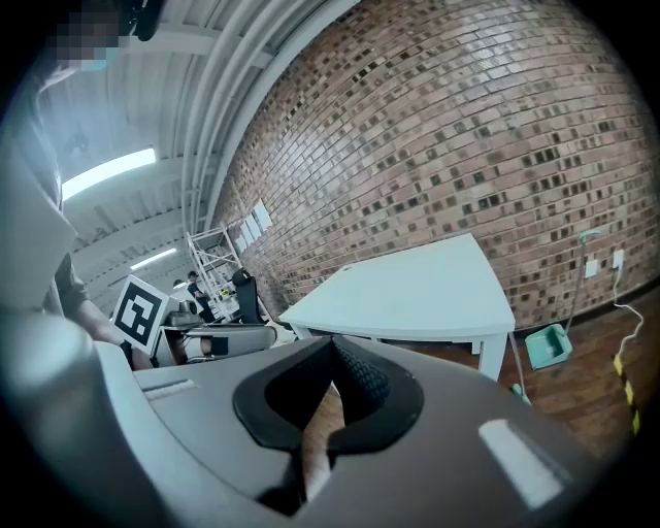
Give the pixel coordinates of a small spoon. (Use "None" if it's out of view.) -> None
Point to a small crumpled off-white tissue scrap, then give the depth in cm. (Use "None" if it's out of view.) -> None
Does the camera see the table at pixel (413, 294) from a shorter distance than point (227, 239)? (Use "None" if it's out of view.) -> Yes
